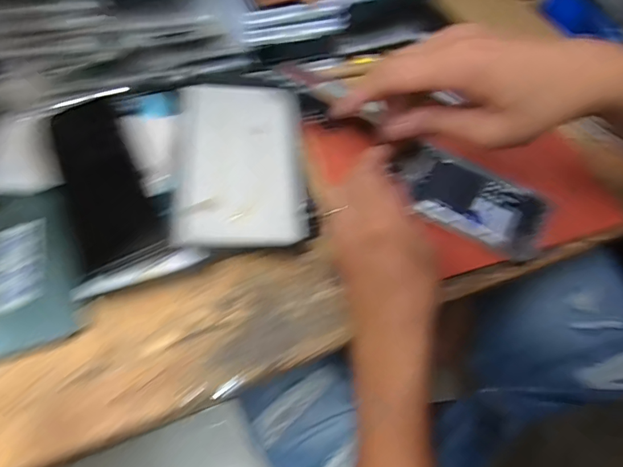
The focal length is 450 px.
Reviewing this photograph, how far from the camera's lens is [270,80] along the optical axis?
0.418 metres

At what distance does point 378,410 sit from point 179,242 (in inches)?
7.53

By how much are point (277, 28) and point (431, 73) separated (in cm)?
22.1

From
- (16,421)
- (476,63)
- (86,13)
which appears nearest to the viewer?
(476,63)

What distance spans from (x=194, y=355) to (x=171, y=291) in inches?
2.16

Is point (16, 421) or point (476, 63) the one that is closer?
point (476, 63)

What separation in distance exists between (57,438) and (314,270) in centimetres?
21.9

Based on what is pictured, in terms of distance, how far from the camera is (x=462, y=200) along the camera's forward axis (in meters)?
0.428

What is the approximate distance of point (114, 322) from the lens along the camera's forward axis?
0.351 metres

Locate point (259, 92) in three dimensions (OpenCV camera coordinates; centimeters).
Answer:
(-4.7, -12.7, 41.0)

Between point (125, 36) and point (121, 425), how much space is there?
0.307m

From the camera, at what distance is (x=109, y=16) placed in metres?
0.363

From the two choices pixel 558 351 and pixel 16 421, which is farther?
pixel 558 351

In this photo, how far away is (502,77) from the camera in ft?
0.854

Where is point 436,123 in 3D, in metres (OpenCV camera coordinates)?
(0.082, -0.072, 0.298)

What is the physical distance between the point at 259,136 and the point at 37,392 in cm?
25.8

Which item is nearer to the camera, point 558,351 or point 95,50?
point 95,50

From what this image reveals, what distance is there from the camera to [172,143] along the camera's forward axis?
1.275 ft

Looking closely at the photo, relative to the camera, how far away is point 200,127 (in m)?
0.393

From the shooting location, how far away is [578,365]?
0.459 meters

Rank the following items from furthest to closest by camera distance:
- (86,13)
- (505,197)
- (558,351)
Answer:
(558,351) → (505,197) → (86,13)

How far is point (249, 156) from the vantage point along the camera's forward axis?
1.273ft

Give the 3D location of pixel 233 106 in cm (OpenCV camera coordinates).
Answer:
(-6.9, -11.2, 40.0)
